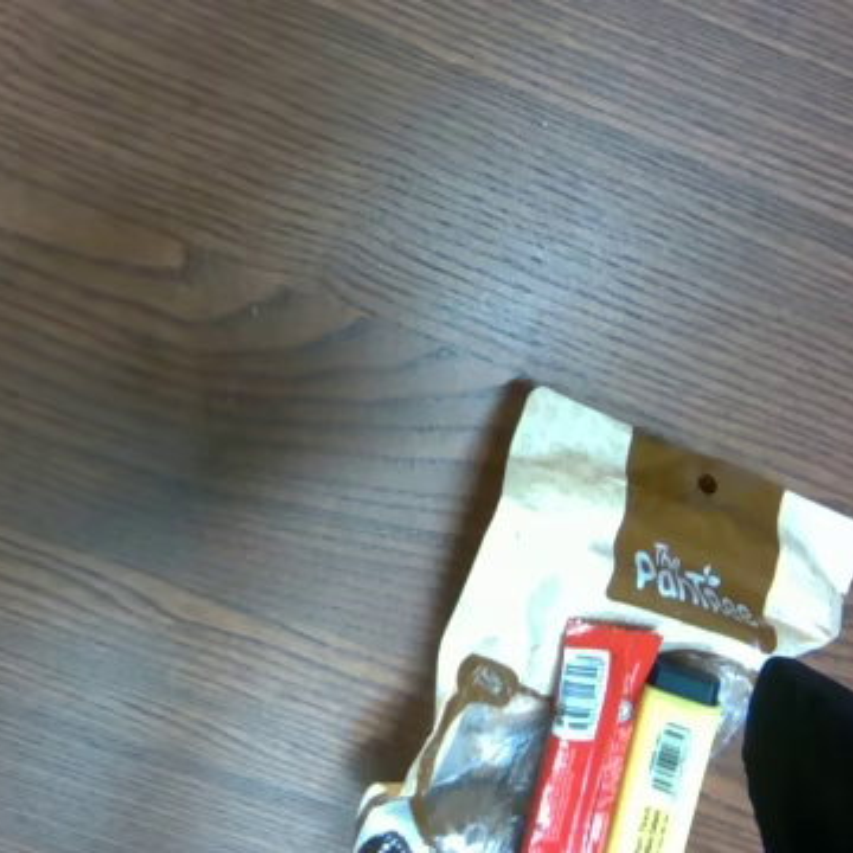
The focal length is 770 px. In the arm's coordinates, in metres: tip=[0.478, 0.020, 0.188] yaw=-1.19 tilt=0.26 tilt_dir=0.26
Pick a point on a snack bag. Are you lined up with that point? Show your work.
Snack bag: pixel (645, 536)
Spot straight below the gripper: (305, 418)
Offset right in the picture ≈ 0.116 m
Offset up in the picture ≈ -0.035 m
Picture right, in the arm's axes = (cos(yaw), sin(yaw)) = (cos(-1.19), sin(-1.19)) = (0.372, -0.928)
Picture up, in the arm's axes = (-sin(yaw), cos(yaw)) = (0.928, 0.372)
Move = offset right × picture right + offset up × picture up = 0.116 × (0.372, -0.928) + (-0.035) × (0.928, 0.372) = (0.011, -0.121) m
New position = tip + move = (0.478, 0.020) + (0.011, -0.121) = (0.489, -0.101) m
Distance to move = √(0.011² + (-0.121)²) = 0.121 m
Lined up (within 0.02 m)? 0.121 ≥ 0.02, so no
